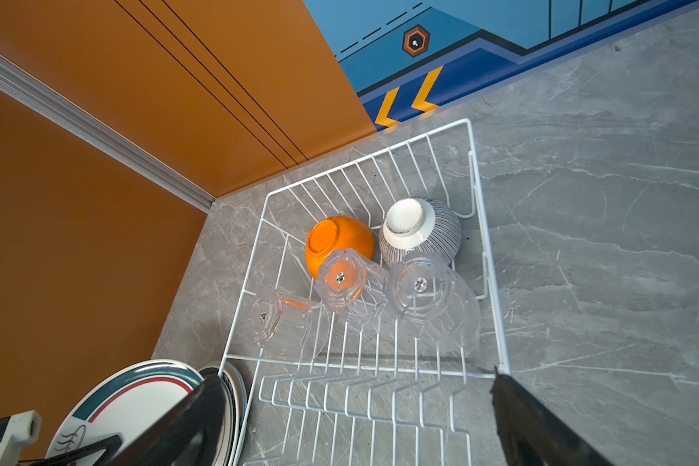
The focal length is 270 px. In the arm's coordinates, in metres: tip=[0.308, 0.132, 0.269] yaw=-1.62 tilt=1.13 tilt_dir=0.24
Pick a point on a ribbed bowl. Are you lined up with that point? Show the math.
Ribbed bowl: pixel (443, 242)
Going straight down, the gripper lands at: (482, 410)
Error right in the image ≈ 0.003 m
Error up in the image ≈ 0.158 m
Image right, in the arm's axes = (cos(yaw), sin(yaw)) = (cos(-1.62), sin(-1.62)) = (-0.049, -0.999)
Image up, in the arm's axes = (-sin(yaw), cos(yaw)) = (0.999, -0.049)
Move = error right * image right + error up * image up = 0.003 * (-0.049, -0.999) + 0.158 * (0.999, -0.049) = (0.158, -0.011) m
New position = tip + move = (0.308, 0.132) + (0.158, -0.011) = (0.466, 0.121) m
Length of the move = sqrt(0.158^2 + (-0.011)^2) = 0.158 m
Lined up (within 0.02 m)? 0.158 >= 0.02, so no
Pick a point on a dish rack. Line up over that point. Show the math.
Dish rack: pixel (378, 411)
Going straight down, the gripper lands at: (482, 410)
Error right in the image ≈ -0.120 m
Error up in the image ≈ 0.002 m
Image right, in the arm's axes = (cos(yaw), sin(yaw)) = (cos(-1.62), sin(-1.62)) = (-0.049, -0.999)
Image up, in the arm's axes = (-sin(yaw), cos(yaw)) = (0.999, -0.049)
Move = error right * image right + error up * image up = -0.120 * (-0.049, -0.999) + 0.002 * (0.999, -0.049) = (0.008, 0.120) m
New position = tip + move = (0.308, 0.132) + (0.008, 0.120) = (0.316, 0.252) m
Length of the move = sqrt(0.008^2 + 0.120^2) = 0.120 m
Already lined up (within 0.02 m)? 0.120 >= 0.02, so no
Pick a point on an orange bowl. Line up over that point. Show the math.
Orange bowl: pixel (335, 234)
Going straight down, the gripper lands at: (482, 410)
Error right in the image ≈ -0.136 m
Error up in the image ≈ 0.204 m
Image right, in the arm's axes = (cos(yaw), sin(yaw)) = (cos(-1.62), sin(-1.62)) = (-0.049, -0.999)
Image up, in the arm's axes = (-sin(yaw), cos(yaw)) = (0.999, -0.049)
Move = error right * image right + error up * image up = -0.136 * (-0.049, -0.999) + 0.204 * (0.999, -0.049) = (0.210, 0.126) m
New position = tip + move = (0.308, 0.132) + (0.210, 0.126) = (0.518, 0.258) m
Length of the move = sqrt(0.210^2 + 0.126^2) = 0.245 m
Already lined up (within 0.02 m)? 0.245 >= 0.02, so no
